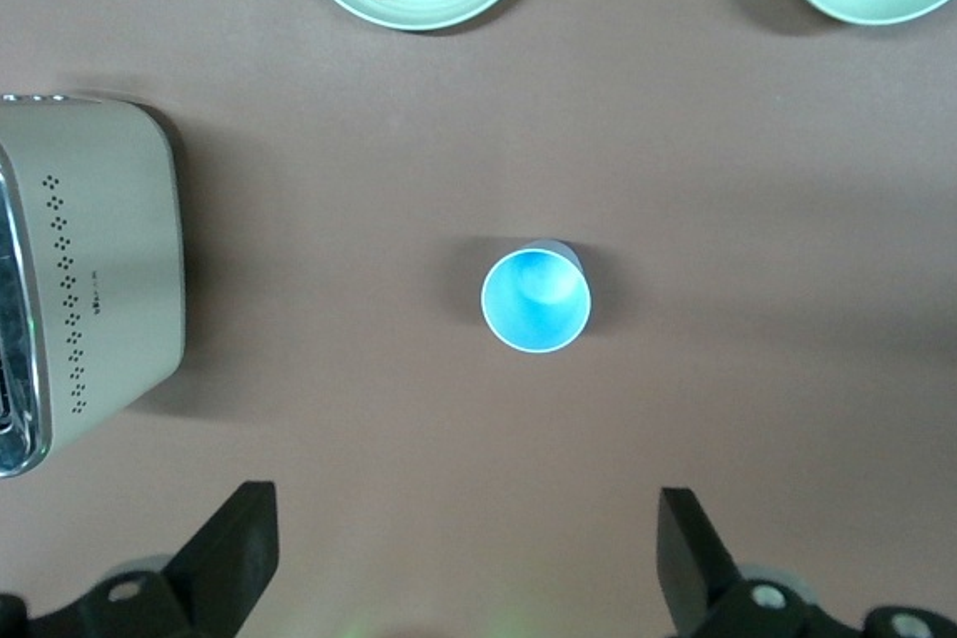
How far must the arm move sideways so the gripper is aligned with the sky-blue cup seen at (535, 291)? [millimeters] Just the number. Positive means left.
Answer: -31
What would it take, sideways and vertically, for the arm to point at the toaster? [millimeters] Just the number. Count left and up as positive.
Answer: 283, 52
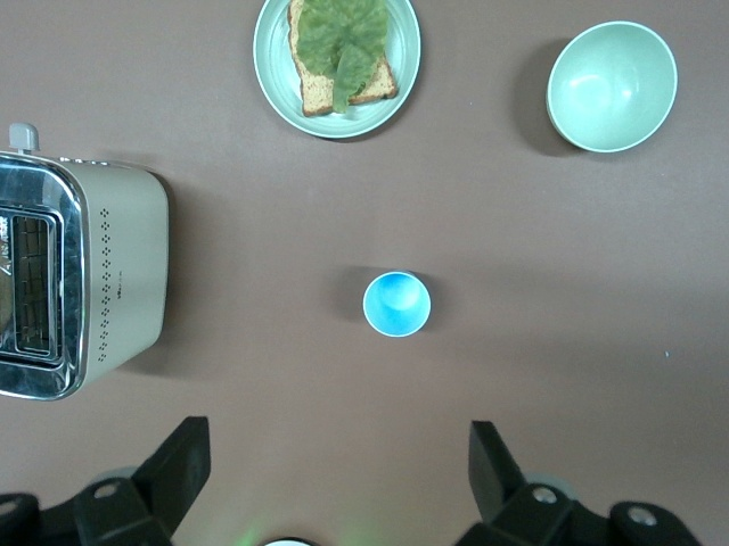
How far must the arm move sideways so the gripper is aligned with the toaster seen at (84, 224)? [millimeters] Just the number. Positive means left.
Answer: 266
